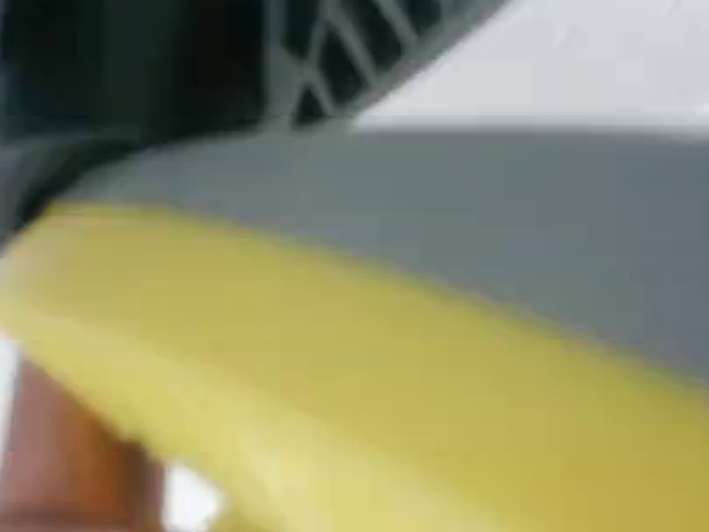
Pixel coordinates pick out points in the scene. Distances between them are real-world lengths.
The direct distance between the spot at pixel column 21, row 23 and the spot at pixel column 67, row 21 works out to 0.9 cm.
The estimated distance from the spot at pixel column 104, row 116 to the black sleeve at column 135, row 13 is 1.6 cm.
The straight-line distance between the spot at pixel column 126, row 90 and the spot at pixel column 27, row 16 is 2.1 cm.
